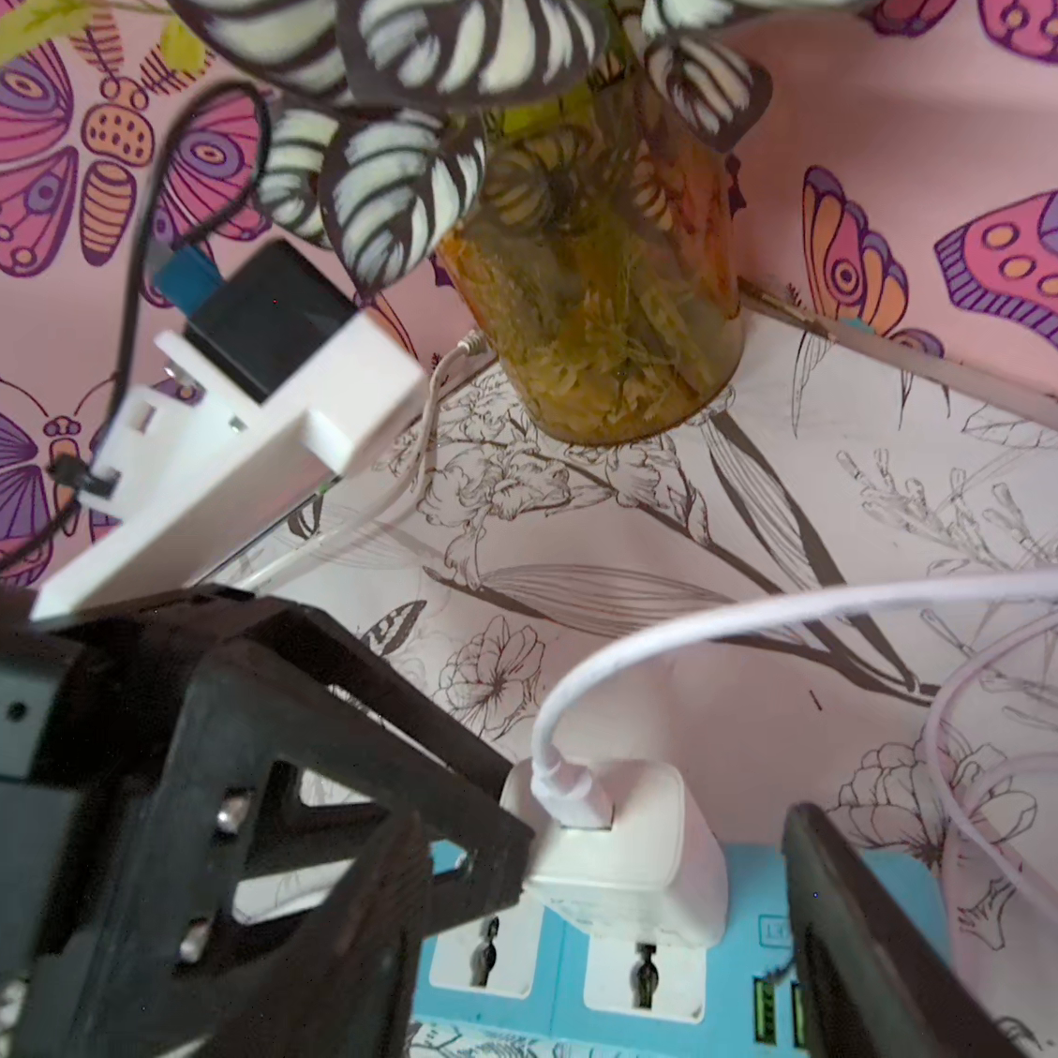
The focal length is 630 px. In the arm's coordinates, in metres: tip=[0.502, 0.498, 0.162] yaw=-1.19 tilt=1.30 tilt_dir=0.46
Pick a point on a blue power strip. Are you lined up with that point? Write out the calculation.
Blue power strip: pixel (758, 887)
Where the gripper would land, going straight down: (723, 1002)
Gap right in the image ≈ 0.014 m
Gap up in the image ≈ 0.024 m
Image right, in the arm's axes = (cos(yaw), sin(yaw)) = (cos(-1.19), sin(-1.19)) = (0.372, -0.928)
Image up, in the arm's axes = (-sin(yaw), cos(yaw)) = (0.928, 0.372)
Move = gap right × image right + gap up × image up = 0.014 × (0.372, -0.928) + 0.024 × (0.928, 0.372) = (0.027, -0.004) m
Goal = tip + move = (0.502, 0.498) + (0.027, -0.004) = (0.529, 0.494) m
Length of the move = √(0.027² + (-0.004)²) = 0.027 m
Lined up (within 0.02 m)? 0.027 ≥ 0.02, so no
